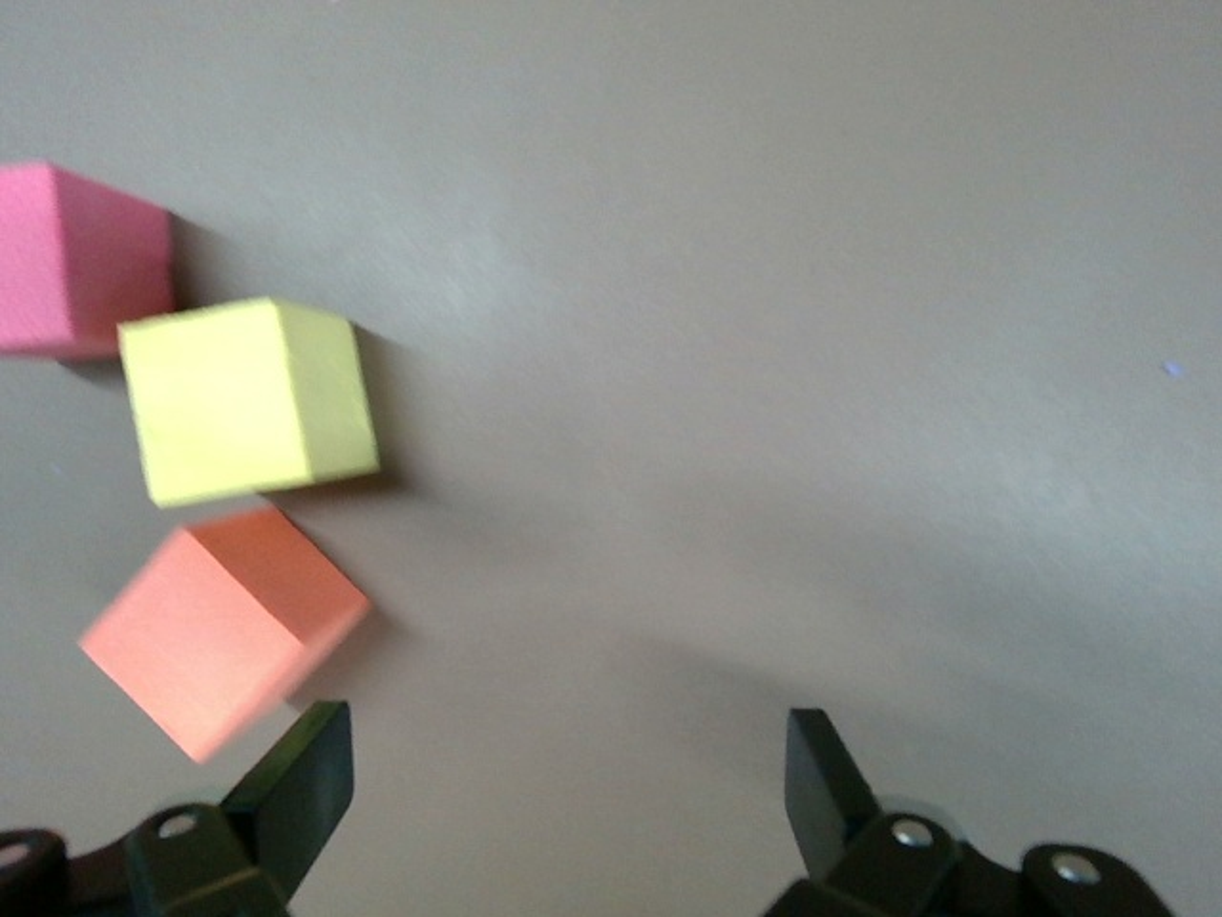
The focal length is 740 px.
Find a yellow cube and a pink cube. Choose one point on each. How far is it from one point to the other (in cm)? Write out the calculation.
Yellow cube: at (249, 390), depth ≈ 25.2 cm
Pink cube: at (83, 243), depth ≈ 26.7 cm
Offset in the image plane ≈ 8.8 cm
Depth offset = 26.7 − 25.2 = 1.5 cm
Total distance = √(offset in the image plane² + depth offset²) = √(8.8² + 1.5²) = 8.9 cm
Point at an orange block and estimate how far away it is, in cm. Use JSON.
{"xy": [239, 606], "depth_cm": 25.9}
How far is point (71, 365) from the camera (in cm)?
32.0
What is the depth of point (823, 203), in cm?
28.6
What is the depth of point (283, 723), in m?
0.33
